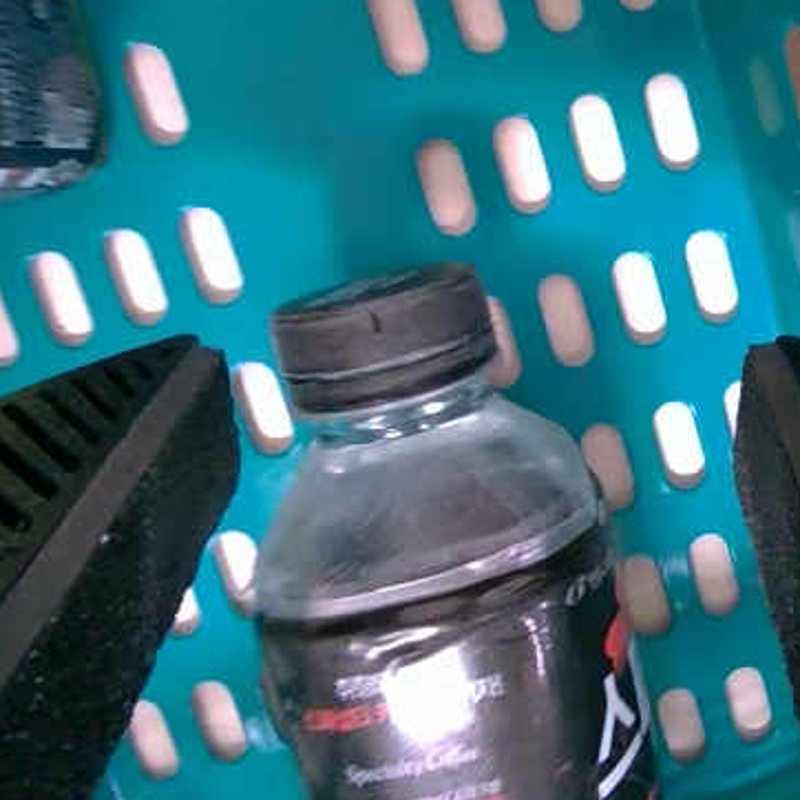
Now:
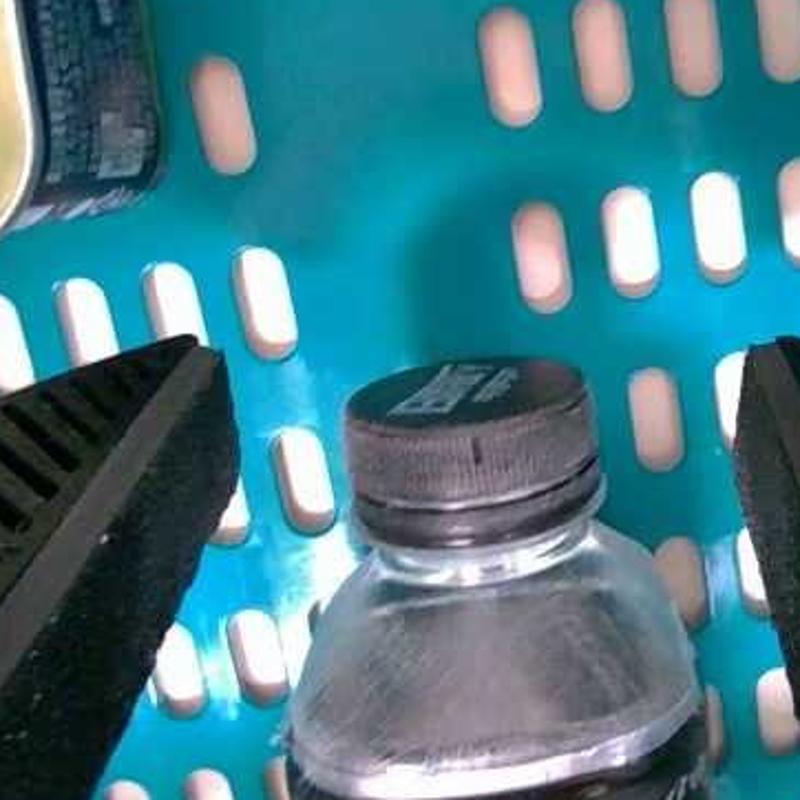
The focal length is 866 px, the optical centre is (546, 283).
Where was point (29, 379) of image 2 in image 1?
[16, 351]
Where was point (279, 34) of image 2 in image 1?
[195, 19]
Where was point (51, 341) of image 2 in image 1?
[30, 310]
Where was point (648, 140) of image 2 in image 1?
[525, 73]
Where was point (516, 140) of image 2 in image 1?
[410, 87]
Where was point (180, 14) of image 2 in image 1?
[108, 10]
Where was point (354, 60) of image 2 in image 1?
[262, 34]
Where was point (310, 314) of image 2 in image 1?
[252, 260]
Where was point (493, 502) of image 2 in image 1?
[395, 365]
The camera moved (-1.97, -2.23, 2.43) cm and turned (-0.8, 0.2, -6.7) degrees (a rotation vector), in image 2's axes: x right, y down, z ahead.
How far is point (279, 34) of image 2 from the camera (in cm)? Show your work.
In image 1: (195, 19)
Lens distortion: small
Corrected for the turn = (195, 19) rotated by (0.8, -0.2, 6.7) degrees = (224, -34)
Shift in y = -34 - 34 = -68 px
Pixels from centre = -34 - 283 = -317 px
Depth = (focal length * move down - pixels from centre * move ahead) / shift = (866 * (-2.23) - (-317) * 2.43) / (-68) = (-1931.18 - (-770.31)) / (-68) = -1160.87 / (-68) = 17.1 cm
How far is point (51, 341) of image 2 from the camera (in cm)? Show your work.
In image 1: (30, 310)
Lens distortion: small
Corrected for the turn = (30, 310) rotated by (0.8, -0.2, 6.7) degrees = (27, 237)
Shift in y = 237 - 341 = -104 px
Pixels from centre = 237 - 283 = -46 px
Depth = (focal length * move down - pixels from centre * move ahead) / shift = (866 * (-2.23) - (-46) * 2.43) / (-104) = (-1931.18 - (-111.78)) / (-104) = -1819.4 / (-104) = 17.5 cm
